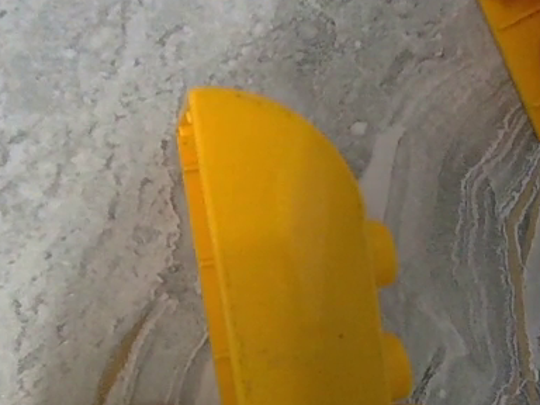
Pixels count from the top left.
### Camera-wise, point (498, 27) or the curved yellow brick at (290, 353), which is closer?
curved yellow brick at (290, 353)

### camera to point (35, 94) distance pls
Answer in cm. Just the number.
8.8

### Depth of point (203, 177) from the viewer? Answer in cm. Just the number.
6.1

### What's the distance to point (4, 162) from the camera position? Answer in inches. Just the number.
3.4

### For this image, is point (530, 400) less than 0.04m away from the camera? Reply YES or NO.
NO

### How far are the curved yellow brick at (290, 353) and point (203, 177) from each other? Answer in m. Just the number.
0.022

